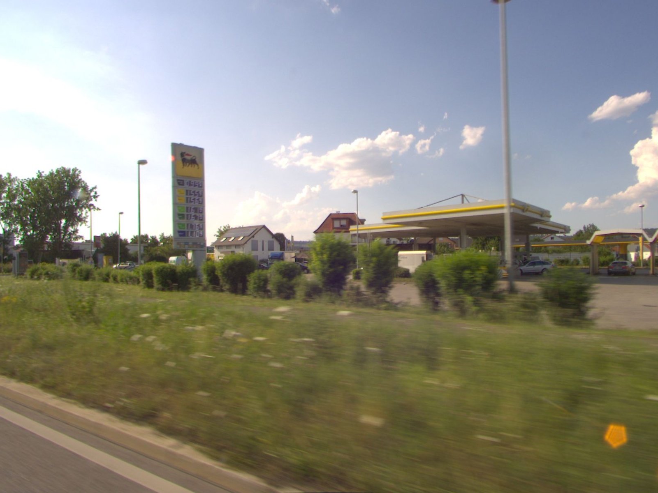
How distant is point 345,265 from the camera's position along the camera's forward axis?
13647 mm

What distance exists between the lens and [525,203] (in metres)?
31.5

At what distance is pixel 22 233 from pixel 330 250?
257 feet

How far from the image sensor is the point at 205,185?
67.5 ft

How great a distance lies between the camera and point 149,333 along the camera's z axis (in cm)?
644

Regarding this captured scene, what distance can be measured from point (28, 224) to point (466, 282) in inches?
3176

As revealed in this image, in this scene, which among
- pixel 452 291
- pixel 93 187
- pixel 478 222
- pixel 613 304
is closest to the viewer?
pixel 452 291

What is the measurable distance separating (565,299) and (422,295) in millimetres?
3289

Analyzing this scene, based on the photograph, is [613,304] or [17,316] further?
[613,304]

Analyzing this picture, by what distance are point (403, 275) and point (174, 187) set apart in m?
20.3

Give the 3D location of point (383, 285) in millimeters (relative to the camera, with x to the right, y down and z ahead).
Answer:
(1683, 1159, 12335)

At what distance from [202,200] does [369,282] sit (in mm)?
11665

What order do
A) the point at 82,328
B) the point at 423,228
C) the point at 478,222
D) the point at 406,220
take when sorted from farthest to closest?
the point at 423,228, the point at 478,222, the point at 406,220, the point at 82,328

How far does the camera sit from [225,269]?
1623 centimetres

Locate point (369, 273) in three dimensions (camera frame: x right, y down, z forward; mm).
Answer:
(1217, 792, 12198)

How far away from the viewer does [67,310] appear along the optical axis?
26.2ft

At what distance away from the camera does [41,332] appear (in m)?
6.53

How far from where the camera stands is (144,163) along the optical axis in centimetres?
2644

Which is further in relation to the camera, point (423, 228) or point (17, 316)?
point (423, 228)

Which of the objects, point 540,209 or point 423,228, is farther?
point 423,228

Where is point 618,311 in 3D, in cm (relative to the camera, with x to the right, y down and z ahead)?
(1124, 244, 1564)

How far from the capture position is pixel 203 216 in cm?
2031

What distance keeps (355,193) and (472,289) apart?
29.7 metres
